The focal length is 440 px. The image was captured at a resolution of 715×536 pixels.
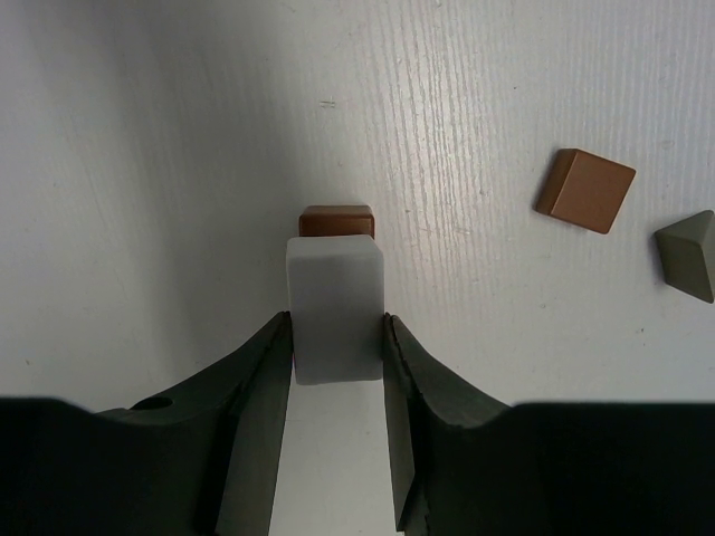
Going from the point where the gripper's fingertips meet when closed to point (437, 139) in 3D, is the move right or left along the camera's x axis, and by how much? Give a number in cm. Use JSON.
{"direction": "right", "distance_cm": 4.1}

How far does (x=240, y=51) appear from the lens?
7.08 inches

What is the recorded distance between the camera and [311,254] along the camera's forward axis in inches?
5.36

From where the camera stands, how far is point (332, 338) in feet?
0.463

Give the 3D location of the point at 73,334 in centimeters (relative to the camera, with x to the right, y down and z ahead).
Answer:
(-13.9, 2.9, 21.1)

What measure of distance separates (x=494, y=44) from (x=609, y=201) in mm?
83

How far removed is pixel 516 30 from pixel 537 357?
15.2cm

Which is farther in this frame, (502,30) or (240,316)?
(240,316)

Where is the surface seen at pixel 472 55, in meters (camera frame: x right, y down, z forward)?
(0.048, -0.092, 0.183)

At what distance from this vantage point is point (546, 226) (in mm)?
203

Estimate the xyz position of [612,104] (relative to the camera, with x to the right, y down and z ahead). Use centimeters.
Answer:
(11.2, -7.5, 18.9)

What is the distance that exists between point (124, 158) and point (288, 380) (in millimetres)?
128

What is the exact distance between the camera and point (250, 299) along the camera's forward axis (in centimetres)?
20.9

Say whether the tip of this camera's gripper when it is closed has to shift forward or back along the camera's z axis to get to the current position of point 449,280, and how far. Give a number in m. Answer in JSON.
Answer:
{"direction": "forward", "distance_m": 0.060}

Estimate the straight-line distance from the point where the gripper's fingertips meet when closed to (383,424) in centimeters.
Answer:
10.4

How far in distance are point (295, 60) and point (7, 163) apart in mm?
134

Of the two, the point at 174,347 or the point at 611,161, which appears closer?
the point at 611,161

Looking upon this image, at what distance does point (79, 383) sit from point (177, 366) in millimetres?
51

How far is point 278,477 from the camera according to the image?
0.237m

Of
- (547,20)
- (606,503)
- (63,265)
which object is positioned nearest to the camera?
(606,503)

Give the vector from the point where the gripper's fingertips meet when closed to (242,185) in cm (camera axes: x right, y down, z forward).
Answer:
(-4.5, -5.6, 4.5)

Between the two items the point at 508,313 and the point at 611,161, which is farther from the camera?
the point at 508,313

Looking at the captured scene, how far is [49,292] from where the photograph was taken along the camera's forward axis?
0.205 metres

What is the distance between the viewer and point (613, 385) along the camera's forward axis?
22.7 centimetres

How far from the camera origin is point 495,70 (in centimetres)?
18.5

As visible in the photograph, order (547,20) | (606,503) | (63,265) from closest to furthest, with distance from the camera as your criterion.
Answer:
(606,503), (547,20), (63,265)

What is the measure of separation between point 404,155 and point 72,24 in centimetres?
14.6
